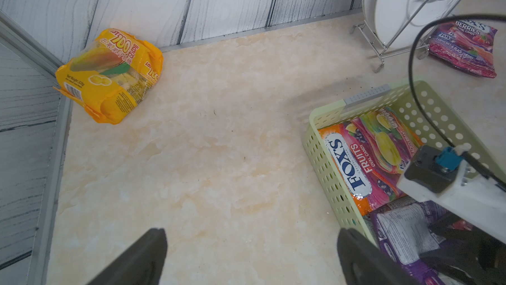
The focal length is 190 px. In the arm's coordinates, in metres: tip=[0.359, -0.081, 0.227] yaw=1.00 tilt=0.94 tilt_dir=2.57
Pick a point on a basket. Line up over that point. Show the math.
Basket: pixel (393, 95)
Going straight down, the gripper lands at: (246, 231)
Offset right in the picture ≈ 0.245 m
Offset up in the picture ≈ 0.187 m
Picture right, in the arm's axes = (cos(yaw), sin(yaw)) = (cos(1.00), sin(1.00)) = (0.540, 0.841)
Picture up, in the arm's axes = (-sin(yaw), cos(yaw)) = (-0.841, 0.540)
Move = offset right × picture right + offset up × picture up = 0.245 × (0.540, 0.841) + 0.187 × (-0.841, 0.540) = (-0.025, 0.307) m
Goal = tip + move = (0.359, -0.081) + (-0.025, 0.307) = (0.334, 0.226) m
Length of the move = √((-0.025)² + 0.307²) = 0.308 m
Lined up before moving (within 0.02 m)? 0.308 ≥ 0.02, so no
